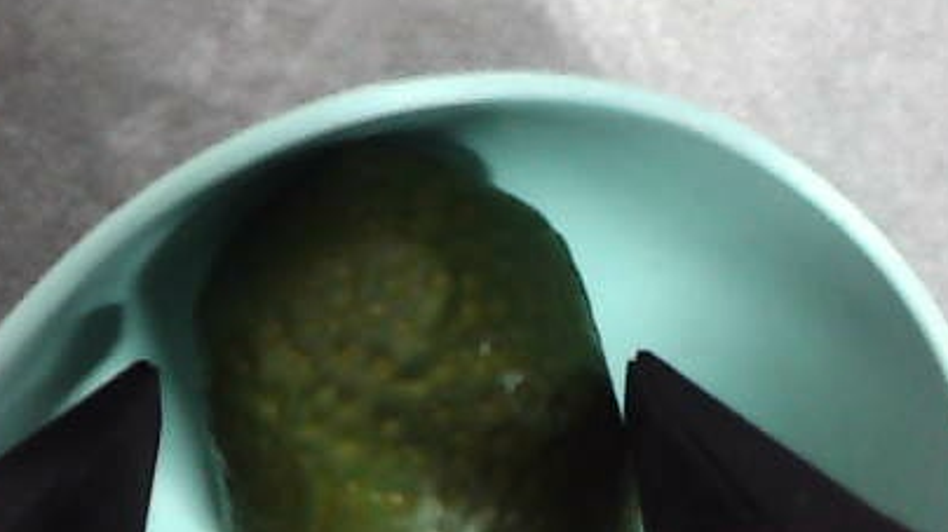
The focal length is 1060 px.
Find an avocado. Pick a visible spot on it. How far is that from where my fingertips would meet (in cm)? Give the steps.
Where the fingertips would meet: at (406, 388), depth ≈ 12.3 cm
Avocado: at (416, 434), depth ≈ 10.2 cm
Ahead = object depth - fingertip depth = 10.2 - 12.3 = -2.1 cm
Right of the fingertips ≈ 0.1 cm
Down from the fingertips ≈ -0.1 cm
Total distance = sqrt(ahead^2 + right^2 + down^2) = sqrt((-2.1)^2 + 0.1^2 + (-0.1)^2) = 2.1 cm
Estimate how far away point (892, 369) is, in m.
0.134
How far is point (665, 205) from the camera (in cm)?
14.0
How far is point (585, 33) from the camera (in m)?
0.167
